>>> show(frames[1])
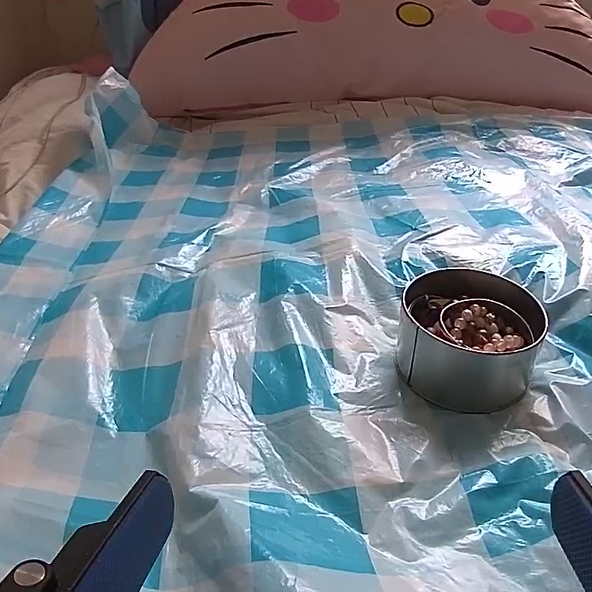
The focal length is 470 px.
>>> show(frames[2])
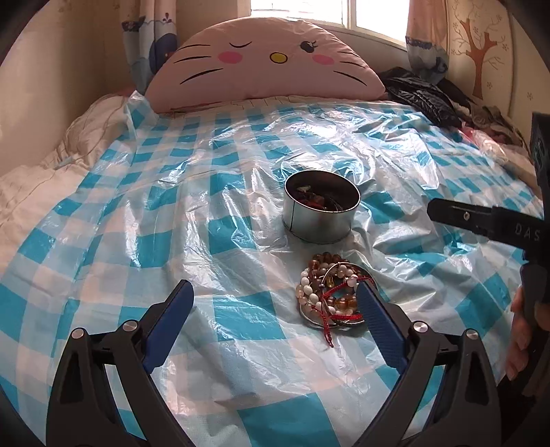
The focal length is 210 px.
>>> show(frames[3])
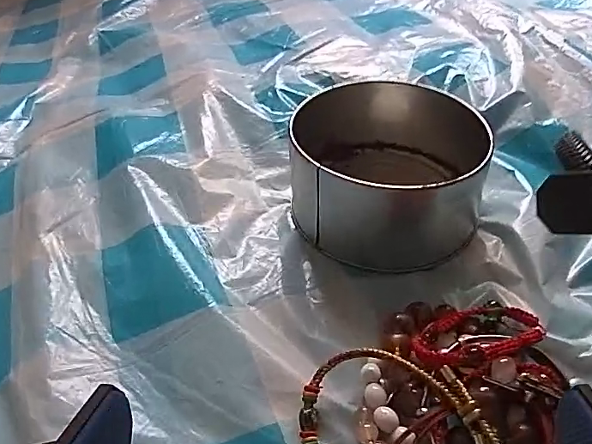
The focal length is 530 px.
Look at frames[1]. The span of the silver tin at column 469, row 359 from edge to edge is 88 millimeters.
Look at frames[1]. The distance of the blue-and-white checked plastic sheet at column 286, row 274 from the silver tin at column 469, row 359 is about 177 millimeters.
